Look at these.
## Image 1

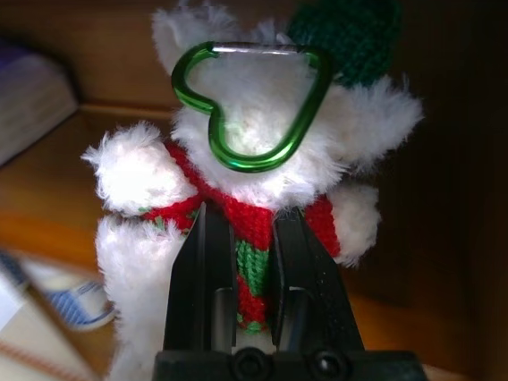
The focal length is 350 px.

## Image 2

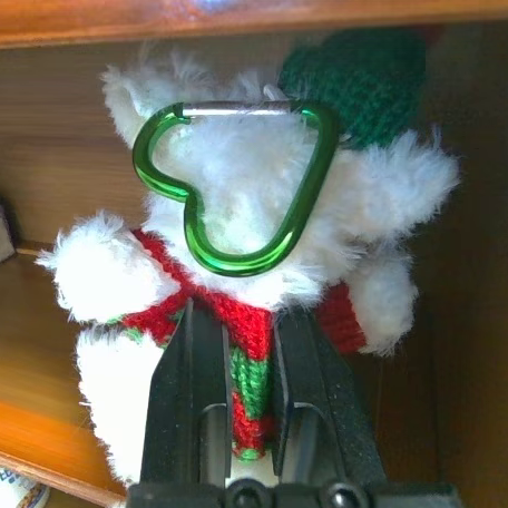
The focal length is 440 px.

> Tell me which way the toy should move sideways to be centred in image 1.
right
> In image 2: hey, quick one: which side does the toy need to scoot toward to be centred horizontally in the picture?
right
